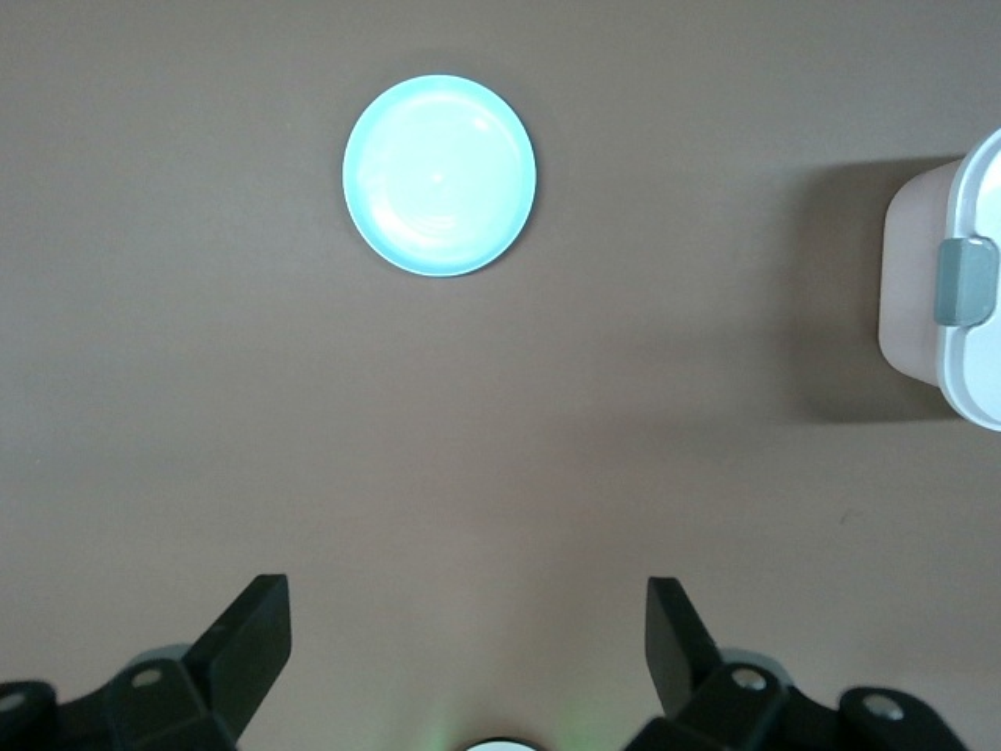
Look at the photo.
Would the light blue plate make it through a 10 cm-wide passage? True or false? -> False.
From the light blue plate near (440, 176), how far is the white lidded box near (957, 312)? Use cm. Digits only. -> 45.1
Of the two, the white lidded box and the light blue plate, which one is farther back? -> light blue plate
